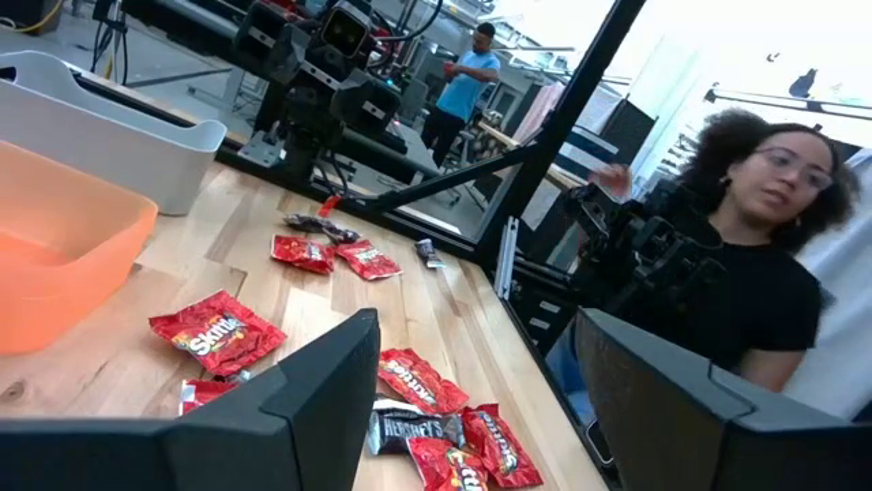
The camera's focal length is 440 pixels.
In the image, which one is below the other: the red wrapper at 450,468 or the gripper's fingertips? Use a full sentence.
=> In the image, the red wrapper at 450,468 is below the gripper's fingertips.
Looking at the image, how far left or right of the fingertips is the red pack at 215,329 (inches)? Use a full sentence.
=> Compared with the fingertips, the red pack at 215,329 sits off to the side by 7.0 in to the left.
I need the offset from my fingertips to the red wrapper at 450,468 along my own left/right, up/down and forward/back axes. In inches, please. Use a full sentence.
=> Relative to the gripper's fingertips, the red wrapper at 450,468 is positioned 0.1 in to the left, 7.7 in down and 5.6 in forward.
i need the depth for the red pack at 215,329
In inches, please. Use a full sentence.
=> The red pack at 215,329 sits 12.9 in from the camera.
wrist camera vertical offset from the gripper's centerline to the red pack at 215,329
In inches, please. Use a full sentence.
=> In the wrist view, the vertical jog that puts the tool tip in line with the red pack at 215,329 is 4.4 in down.
